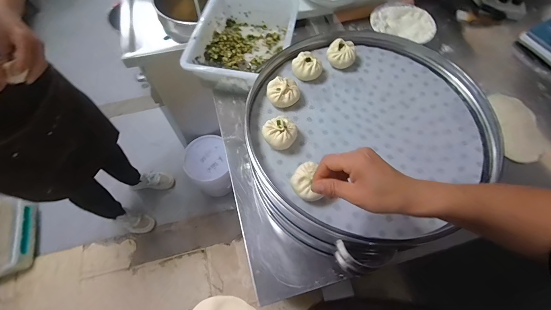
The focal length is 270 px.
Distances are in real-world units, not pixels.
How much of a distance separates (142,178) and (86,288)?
55.2 centimetres

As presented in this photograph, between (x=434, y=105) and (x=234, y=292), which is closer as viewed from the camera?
(x=434, y=105)

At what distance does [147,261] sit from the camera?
128.9cm

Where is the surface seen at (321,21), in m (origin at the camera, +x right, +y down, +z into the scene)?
(0.150, -0.438, 0.876)

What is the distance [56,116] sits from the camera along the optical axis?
75.5 centimetres

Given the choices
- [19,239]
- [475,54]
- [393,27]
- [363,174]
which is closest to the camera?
[363,174]

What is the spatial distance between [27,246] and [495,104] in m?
1.938

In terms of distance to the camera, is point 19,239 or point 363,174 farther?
point 19,239

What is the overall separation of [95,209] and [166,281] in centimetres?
46.2

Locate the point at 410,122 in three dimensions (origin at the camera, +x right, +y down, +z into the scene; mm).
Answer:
(285, -69, 562)

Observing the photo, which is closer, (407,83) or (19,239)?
(407,83)

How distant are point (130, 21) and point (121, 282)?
44.15 inches

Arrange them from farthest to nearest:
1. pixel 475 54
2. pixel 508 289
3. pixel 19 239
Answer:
pixel 19 239 → pixel 475 54 → pixel 508 289

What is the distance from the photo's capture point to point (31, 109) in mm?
674

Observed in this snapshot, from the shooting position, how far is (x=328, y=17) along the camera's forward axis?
0.900 meters

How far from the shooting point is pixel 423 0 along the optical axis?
0.934 metres

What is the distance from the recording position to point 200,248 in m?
1.331

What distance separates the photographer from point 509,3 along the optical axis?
92.5 cm

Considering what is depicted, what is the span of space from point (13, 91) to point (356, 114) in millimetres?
796

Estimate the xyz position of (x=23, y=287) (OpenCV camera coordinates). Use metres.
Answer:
(-1.175, 0.618, 1.242)

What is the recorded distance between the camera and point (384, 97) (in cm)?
59.9

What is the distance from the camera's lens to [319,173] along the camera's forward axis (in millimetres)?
344

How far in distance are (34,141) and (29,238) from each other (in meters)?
0.886
